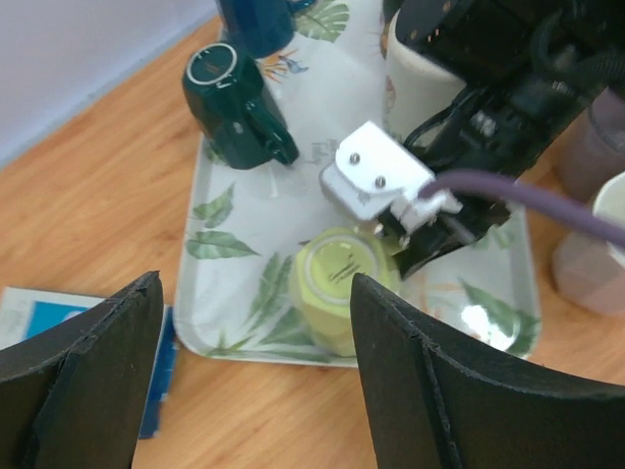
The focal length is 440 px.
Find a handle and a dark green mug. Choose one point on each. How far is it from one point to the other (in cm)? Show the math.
Handle: pixel (279, 145), depth: about 41.1 cm
Dark green mug: pixel (231, 104), depth: about 39.1 cm
Offset in the image plane: about 5.5 cm
Depth offset = 41.1 - 39.1 = 2.0 cm
Distance = sqrt(offset in the image plane^2 + depth offset^2) = sqrt(5.5^2 + 2.0^2) = 5.9 cm
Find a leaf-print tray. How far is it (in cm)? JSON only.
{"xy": [262, 211], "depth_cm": 44.7}
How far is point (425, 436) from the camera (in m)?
0.085
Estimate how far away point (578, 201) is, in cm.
37.9
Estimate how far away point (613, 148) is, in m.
0.310
